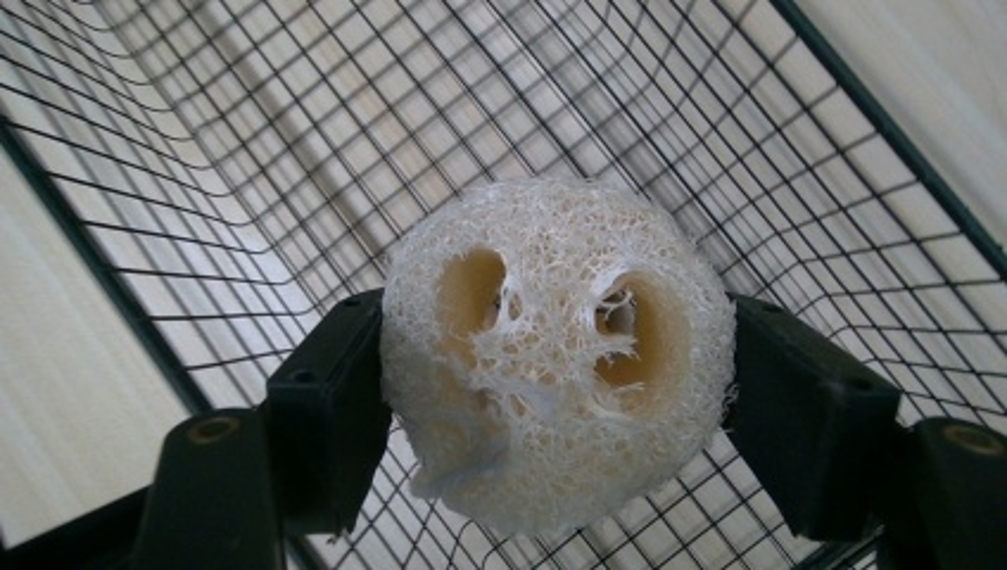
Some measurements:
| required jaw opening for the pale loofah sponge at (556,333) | 0.058 m |
